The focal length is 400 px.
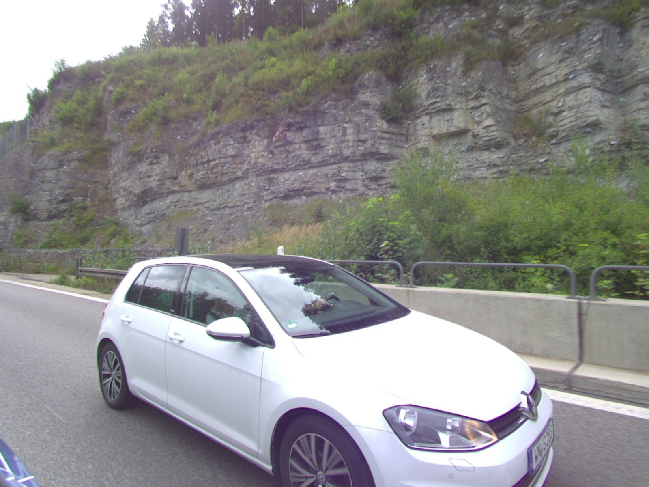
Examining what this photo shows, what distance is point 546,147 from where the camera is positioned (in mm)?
26894

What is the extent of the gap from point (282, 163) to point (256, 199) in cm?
329

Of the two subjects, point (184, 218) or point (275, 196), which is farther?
point (184, 218)

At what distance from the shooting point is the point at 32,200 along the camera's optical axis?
128 feet

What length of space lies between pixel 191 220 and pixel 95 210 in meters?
13.4

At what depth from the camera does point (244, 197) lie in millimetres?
30148

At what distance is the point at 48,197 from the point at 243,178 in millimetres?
21925

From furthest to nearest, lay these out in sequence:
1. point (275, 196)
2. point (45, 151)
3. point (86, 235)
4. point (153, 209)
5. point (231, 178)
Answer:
point (45, 151), point (86, 235), point (153, 209), point (231, 178), point (275, 196)

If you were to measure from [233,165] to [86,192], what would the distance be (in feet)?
58.3

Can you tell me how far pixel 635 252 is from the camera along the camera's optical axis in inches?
310

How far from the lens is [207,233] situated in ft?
95.7

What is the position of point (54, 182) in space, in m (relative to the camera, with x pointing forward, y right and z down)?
(39.01, -26.45, -5.84)

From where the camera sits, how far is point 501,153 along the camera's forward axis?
27254 millimetres

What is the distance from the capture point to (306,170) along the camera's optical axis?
97.2ft

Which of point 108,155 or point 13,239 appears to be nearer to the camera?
point 13,239

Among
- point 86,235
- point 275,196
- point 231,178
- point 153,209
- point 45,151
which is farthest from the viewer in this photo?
point 45,151

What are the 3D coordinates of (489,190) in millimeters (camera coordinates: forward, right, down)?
(12145, 4901, -1514)

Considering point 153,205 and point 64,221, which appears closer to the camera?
point 153,205

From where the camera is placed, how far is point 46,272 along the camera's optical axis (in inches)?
1032

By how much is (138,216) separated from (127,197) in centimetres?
304

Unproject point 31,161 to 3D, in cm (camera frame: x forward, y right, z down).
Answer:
(4036, -2982, -811)

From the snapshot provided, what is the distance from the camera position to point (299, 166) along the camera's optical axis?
1165 inches

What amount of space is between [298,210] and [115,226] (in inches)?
767
